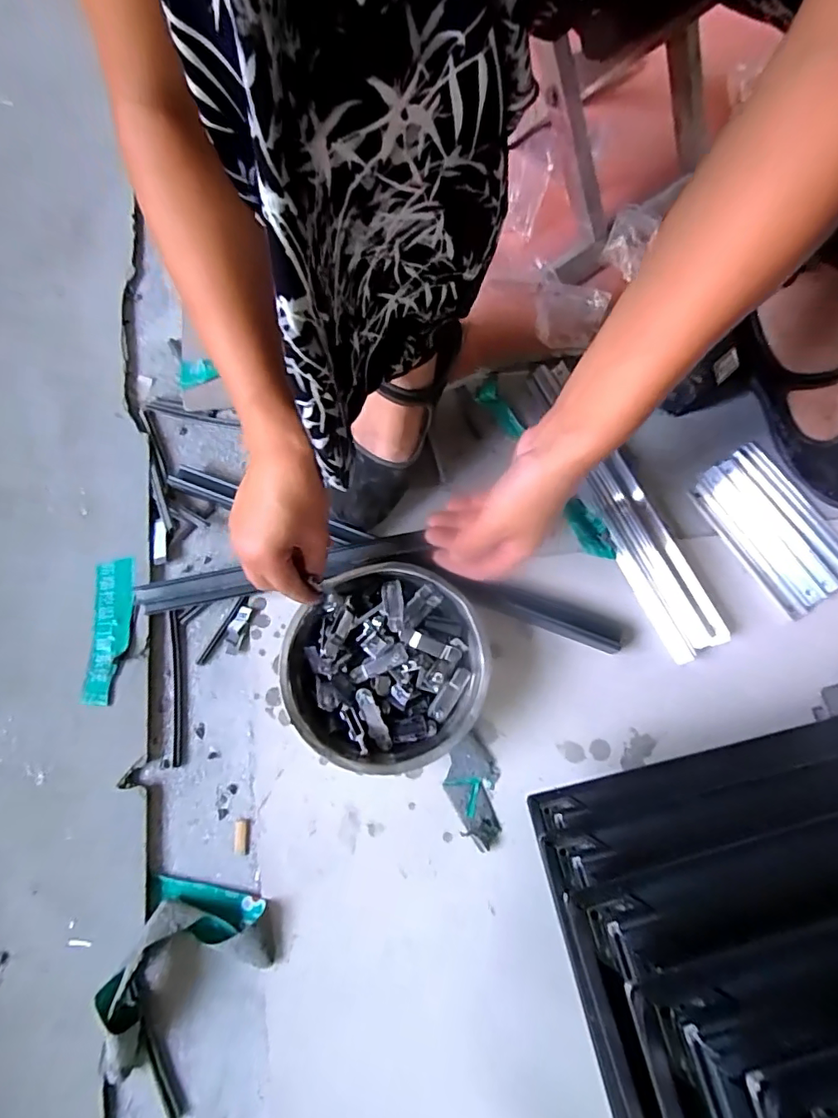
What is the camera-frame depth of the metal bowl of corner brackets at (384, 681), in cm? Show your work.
Edge pixels: (388, 562), (388, 775)
True size across the view: about 19.8 cm
Size in the image = 775 - 562 = 213 px
Focal length: about 540 px
Depth = focal length * true size / size in the image = 540 * 19.8 / 213 = 50.2 cm
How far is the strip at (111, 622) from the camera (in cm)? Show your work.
Edge pixels: (119, 558), (103, 706)
True size across the view: about 14.9 cm
Size in the image = sqrt((119 - 103)^2 + (706 - 558)^2) = 149 px
Depth = focal length * true size / size in the image = 540 * 14.9 / 149 = 54.0 cm
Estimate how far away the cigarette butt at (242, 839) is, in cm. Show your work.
Edge pixels: (243, 818), (242, 856)
True size across the view: about 3.5 cm
Size in the image = sqrt((243 - 242)^2 + (856 - 818)^2) = 38 px
Depth = focal length * true size / size in the image = 540 * 3.5 / 38 = 49.7 cm
